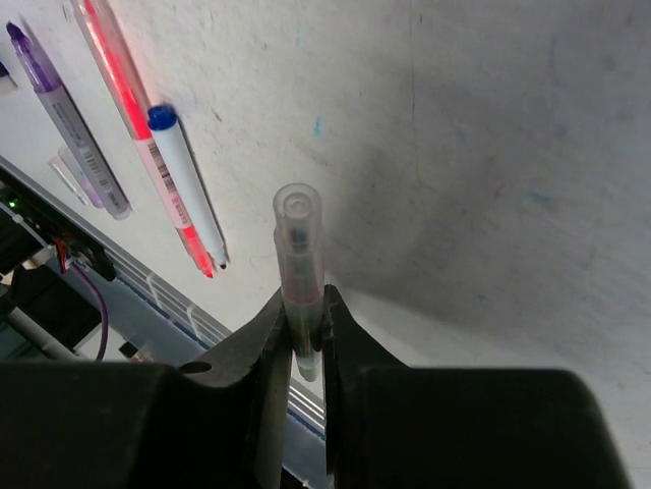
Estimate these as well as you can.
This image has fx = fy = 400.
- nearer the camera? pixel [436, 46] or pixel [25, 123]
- pixel [436, 46]
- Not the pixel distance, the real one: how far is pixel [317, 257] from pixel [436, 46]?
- roughly 1.9 inches
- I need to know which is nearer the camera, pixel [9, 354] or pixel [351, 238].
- pixel [351, 238]
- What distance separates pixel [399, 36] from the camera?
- roughly 3.0 inches
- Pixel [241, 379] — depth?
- roughly 2.6 inches
